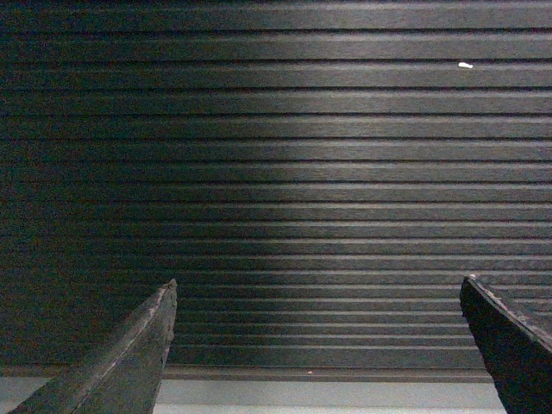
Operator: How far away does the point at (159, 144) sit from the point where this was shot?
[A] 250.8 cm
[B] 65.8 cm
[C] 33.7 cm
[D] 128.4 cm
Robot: C
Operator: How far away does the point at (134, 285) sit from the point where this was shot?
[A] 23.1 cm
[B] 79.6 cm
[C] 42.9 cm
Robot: C
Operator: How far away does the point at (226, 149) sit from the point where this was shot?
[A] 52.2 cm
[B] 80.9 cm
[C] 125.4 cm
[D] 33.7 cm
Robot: D
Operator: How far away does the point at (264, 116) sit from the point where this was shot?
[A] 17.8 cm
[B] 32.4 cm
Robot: B
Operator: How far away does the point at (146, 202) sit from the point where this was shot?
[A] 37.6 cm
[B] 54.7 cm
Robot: A
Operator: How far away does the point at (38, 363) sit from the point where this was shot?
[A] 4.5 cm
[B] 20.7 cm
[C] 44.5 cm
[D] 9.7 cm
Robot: C
